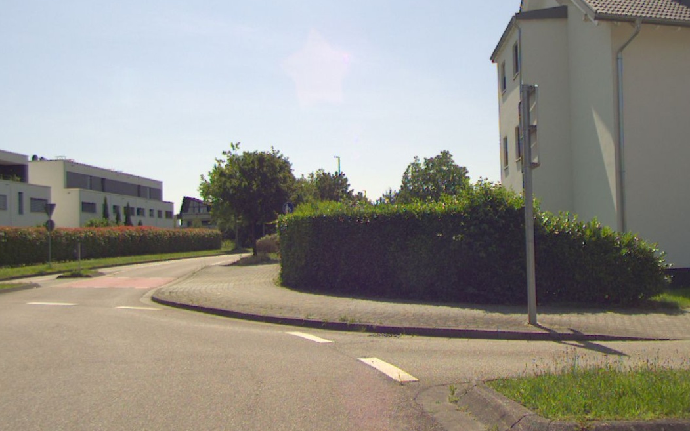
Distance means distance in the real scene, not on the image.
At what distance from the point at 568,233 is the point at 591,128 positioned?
6.37 meters

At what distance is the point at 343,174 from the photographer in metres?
79.9

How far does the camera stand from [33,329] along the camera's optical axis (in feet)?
34.8

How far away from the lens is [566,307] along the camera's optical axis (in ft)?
40.7

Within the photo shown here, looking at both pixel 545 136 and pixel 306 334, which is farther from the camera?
pixel 545 136

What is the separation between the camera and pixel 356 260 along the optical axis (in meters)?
15.6

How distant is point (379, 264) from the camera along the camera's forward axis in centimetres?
1506

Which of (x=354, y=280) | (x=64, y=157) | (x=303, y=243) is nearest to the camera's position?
(x=354, y=280)

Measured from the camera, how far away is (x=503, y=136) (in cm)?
2416

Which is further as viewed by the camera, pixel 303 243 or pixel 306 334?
pixel 303 243

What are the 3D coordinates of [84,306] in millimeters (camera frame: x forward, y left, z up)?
(14768, 5858, -1974)

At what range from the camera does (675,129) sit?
17.6 meters

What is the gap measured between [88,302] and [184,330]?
20.8 feet

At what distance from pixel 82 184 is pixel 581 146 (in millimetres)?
59013

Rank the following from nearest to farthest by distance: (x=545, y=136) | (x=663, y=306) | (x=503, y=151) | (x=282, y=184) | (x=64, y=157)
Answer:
(x=663, y=306)
(x=545, y=136)
(x=503, y=151)
(x=282, y=184)
(x=64, y=157)

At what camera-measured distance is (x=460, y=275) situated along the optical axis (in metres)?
13.9

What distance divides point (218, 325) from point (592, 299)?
24.8 ft

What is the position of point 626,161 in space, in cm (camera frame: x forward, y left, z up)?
(1714, -758, 141)

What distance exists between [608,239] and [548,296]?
1711 millimetres

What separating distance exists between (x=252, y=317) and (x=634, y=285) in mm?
7712

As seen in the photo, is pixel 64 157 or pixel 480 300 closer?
pixel 480 300

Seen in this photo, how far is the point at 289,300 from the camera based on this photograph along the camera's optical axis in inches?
550

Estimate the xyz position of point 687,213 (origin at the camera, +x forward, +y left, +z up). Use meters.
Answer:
(17.58, -9.50, 0.05)
